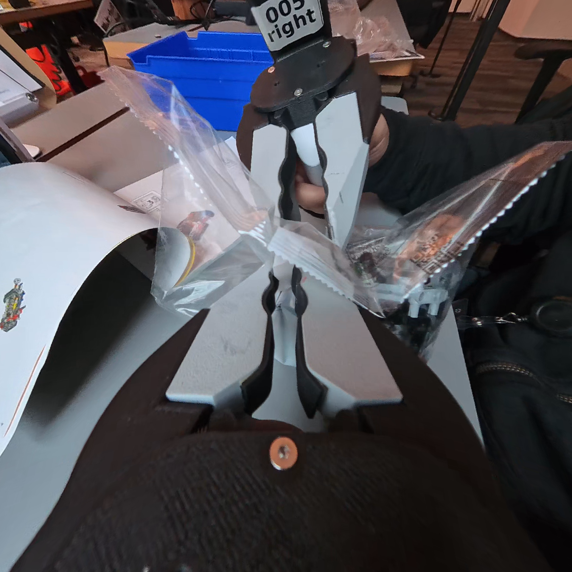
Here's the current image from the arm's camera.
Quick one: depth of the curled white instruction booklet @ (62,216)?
17.9 centimeters

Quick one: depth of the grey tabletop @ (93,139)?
42.6 centimeters

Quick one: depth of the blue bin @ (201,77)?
38.0 centimeters

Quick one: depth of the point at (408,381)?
6.8 centimeters

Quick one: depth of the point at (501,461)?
16.0 centimeters

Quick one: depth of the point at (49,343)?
14.1 centimeters

